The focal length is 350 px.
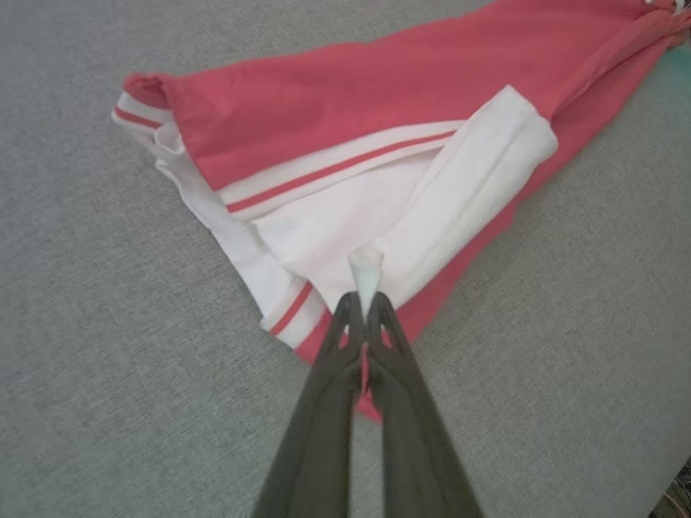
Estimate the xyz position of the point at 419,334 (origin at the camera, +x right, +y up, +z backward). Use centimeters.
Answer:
(3.7, -3.7, -17.1)

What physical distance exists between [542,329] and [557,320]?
12 millimetres

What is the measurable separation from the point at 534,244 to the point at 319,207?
0.428ft

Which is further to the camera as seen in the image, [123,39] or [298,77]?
[123,39]

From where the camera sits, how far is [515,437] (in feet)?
0.545

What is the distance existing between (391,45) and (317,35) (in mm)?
58

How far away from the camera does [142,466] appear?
13.4cm

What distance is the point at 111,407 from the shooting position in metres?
0.138

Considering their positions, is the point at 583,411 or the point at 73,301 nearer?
the point at 73,301

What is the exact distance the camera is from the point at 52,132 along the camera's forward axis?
17.2 cm

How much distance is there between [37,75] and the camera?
184 mm

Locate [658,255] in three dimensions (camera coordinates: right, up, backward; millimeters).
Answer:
(211, 3, -222)

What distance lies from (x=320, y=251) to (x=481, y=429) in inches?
4.59

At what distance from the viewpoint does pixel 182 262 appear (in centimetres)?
16.0

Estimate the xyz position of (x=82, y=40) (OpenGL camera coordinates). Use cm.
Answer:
(-14.5, 12.1, -19.8)

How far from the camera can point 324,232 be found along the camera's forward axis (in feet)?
0.493

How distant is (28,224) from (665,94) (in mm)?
446

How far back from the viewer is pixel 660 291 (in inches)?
8.44

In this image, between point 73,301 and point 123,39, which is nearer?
point 73,301

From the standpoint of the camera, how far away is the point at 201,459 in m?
0.139

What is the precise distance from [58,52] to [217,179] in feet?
0.443
